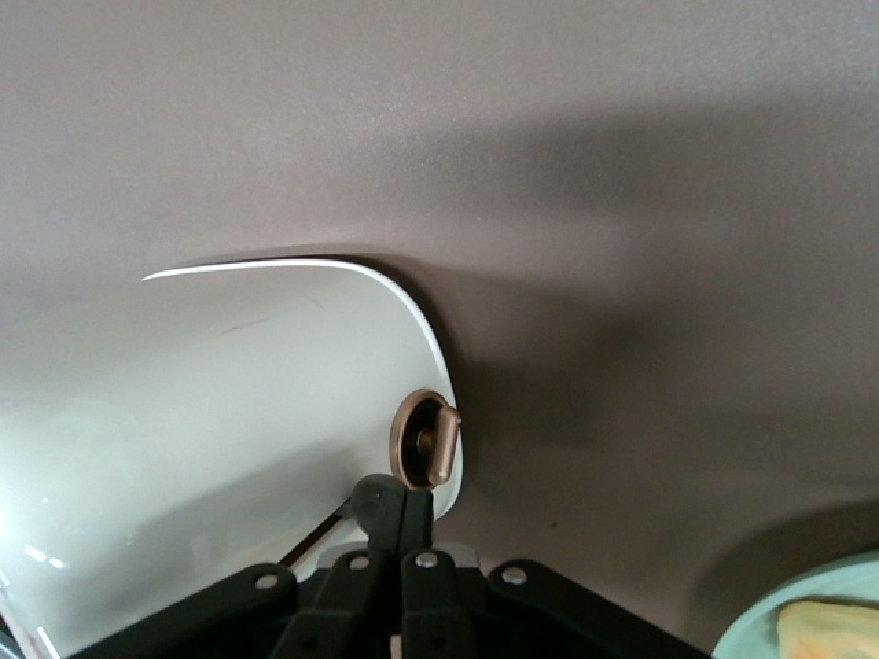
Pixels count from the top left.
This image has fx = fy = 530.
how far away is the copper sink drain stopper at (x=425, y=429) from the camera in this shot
Its depth is about 8.0 inches.

